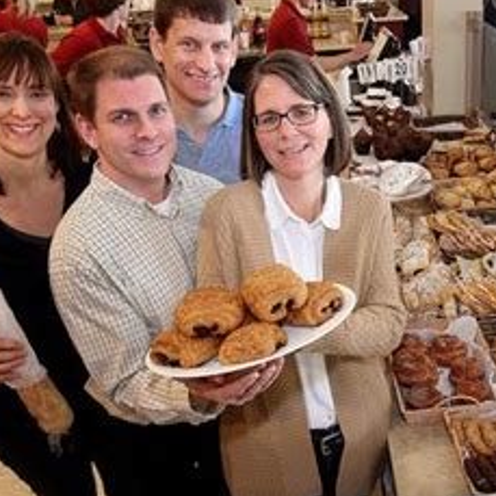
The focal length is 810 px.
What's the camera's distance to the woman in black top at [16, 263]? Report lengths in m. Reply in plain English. Maybe 1.69 metres.
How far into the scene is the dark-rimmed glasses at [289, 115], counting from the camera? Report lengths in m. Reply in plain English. It's 1.54 metres away.
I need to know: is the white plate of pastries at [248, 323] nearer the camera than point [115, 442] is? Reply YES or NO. YES.
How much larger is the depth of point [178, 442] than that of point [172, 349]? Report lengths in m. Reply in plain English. It's 0.48 metres farther away.
